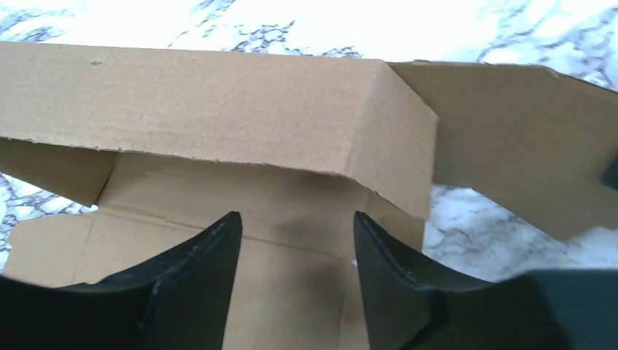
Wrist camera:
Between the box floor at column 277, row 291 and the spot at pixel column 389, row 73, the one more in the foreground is the spot at pixel column 389, row 73.
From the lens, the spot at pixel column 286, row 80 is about 4 inches away.
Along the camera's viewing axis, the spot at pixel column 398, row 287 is 3 inches out.
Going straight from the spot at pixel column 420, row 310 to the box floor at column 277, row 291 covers 5 inches.
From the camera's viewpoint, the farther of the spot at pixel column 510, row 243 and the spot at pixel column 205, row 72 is the spot at pixel column 510, row 243.
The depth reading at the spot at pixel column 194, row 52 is 5 inches.
